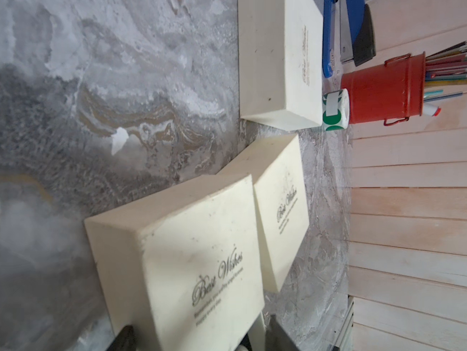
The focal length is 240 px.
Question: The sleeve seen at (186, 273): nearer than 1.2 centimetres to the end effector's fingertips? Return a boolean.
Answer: False

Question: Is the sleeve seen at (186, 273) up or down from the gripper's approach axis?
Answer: Up

